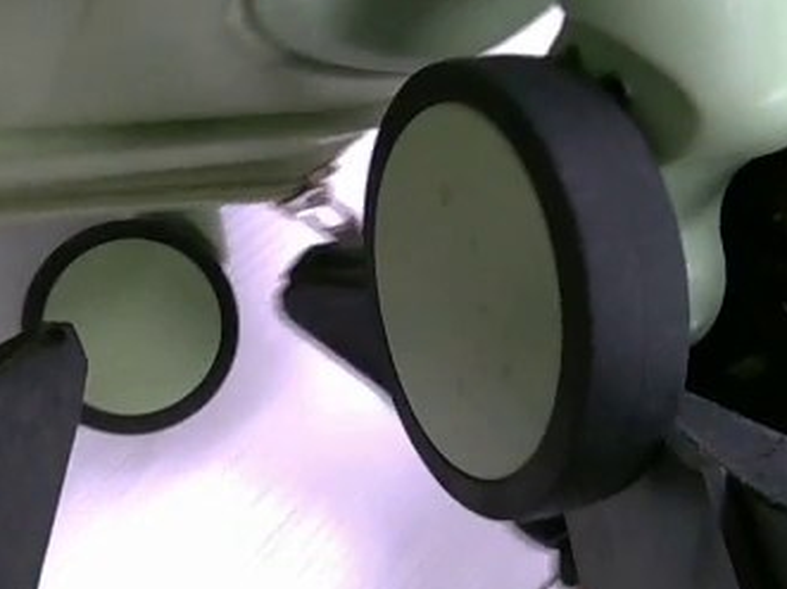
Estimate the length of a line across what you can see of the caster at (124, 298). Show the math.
Actual size ≈ 6.0 cm
Opposite edges: (101, 227), (167, 425)
Size in the image = sqrt((167 - 101)^2 + (425 - 227)^2) = 209 px
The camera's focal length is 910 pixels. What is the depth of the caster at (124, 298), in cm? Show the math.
Distance from the camera = focal length * actual size / size in the image = 910 * 6.0 / 209 = 26.1 cm
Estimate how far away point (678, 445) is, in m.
0.088
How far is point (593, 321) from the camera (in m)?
0.094
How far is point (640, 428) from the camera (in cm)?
9.6
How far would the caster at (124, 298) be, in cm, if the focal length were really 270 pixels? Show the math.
Distance from the camera = focal length * actual size / size in the image = 270 * 6.0 / 209 = 7.8 cm
